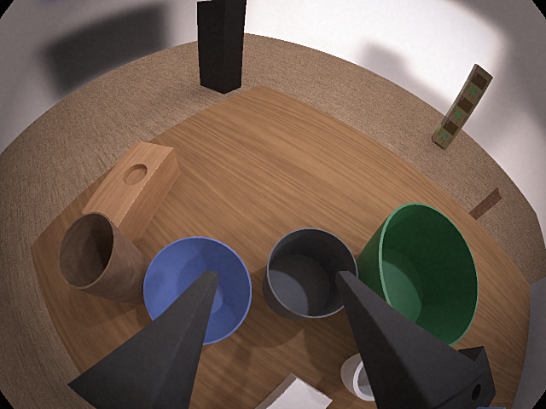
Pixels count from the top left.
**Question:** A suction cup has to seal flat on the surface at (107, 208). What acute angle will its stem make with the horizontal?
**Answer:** 90°.

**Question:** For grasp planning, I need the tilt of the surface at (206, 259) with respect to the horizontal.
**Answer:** 57°.

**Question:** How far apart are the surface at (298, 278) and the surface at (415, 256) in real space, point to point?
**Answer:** 15.0 cm.

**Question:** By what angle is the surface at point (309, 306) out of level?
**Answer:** 0°.

